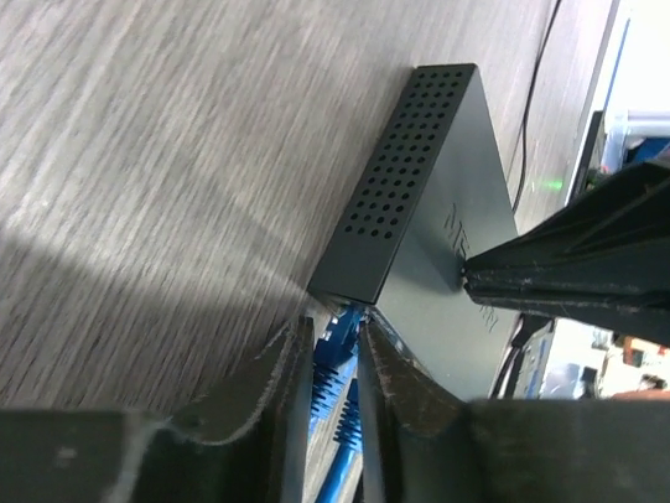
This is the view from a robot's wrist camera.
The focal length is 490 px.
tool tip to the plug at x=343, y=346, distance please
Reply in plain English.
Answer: The gap between the jaw tips and the plug at x=343, y=346 is about 0.9 cm.
